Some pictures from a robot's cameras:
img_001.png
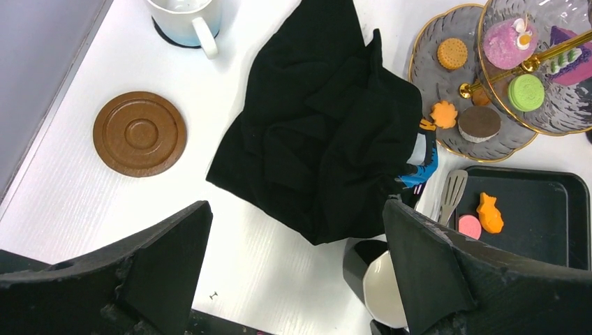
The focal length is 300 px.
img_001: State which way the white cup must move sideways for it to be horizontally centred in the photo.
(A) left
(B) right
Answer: B
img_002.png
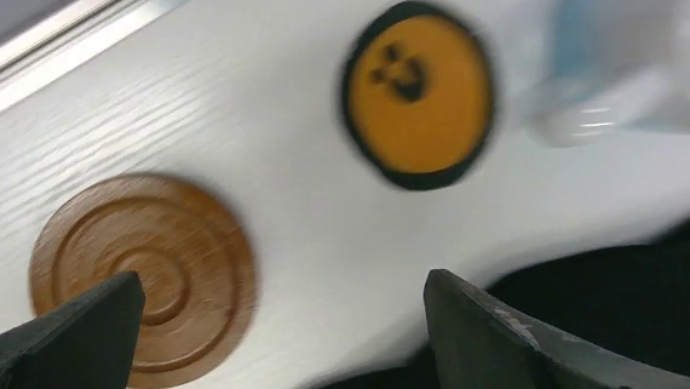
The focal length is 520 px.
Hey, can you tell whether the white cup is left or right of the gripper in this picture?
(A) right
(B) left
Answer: A
